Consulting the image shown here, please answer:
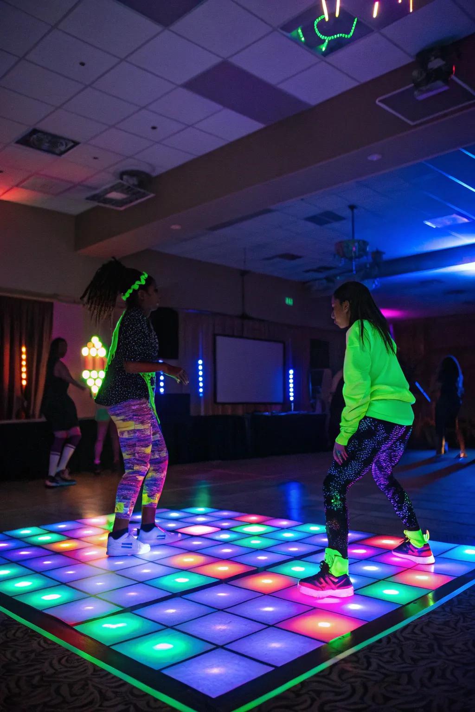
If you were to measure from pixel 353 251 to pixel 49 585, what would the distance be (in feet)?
18.7

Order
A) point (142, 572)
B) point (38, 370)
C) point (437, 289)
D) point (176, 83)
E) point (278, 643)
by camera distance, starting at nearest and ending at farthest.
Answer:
point (278, 643) → point (142, 572) → point (176, 83) → point (38, 370) → point (437, 289)

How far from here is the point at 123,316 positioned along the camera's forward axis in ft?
9.65

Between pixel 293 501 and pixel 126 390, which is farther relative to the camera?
pixel 293 501

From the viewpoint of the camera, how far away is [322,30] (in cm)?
373

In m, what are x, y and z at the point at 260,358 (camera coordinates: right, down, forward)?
(0.42, 0.04, 10.09)

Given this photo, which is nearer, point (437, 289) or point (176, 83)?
point (176, 83)

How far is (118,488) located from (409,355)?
11.5 metres

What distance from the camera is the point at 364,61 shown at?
4.08m

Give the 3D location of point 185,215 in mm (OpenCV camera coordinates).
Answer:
(-566, -1537, 6043)

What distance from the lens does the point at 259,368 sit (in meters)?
10.1

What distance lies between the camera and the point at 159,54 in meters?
3.98

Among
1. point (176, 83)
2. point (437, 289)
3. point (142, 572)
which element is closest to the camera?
point (142, 572)

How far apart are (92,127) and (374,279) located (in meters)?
4.51

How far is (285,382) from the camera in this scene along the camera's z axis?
34.6ft

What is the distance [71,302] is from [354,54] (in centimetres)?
473

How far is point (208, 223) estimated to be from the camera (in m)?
6.31

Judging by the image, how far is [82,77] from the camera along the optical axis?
424 cm

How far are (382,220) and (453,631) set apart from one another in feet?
20.8

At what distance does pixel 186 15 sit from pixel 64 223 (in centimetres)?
420

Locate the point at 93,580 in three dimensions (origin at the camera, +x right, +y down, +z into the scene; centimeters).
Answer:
(-64, 99, 244)

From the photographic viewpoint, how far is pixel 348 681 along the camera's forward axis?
4.99ft
